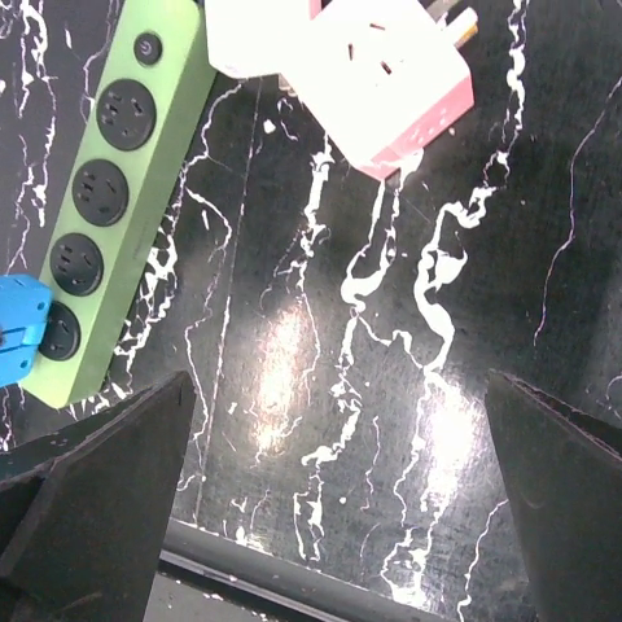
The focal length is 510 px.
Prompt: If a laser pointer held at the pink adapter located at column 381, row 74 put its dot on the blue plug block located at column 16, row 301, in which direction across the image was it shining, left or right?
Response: left

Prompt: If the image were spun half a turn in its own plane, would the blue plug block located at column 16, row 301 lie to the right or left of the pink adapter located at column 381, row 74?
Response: right

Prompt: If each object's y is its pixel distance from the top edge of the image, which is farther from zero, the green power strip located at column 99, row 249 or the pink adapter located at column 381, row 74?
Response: the green power strip

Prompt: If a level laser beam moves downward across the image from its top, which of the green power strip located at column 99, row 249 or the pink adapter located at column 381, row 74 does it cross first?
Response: the pink adapter

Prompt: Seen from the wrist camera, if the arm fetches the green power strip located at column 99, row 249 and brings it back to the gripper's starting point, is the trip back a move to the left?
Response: no

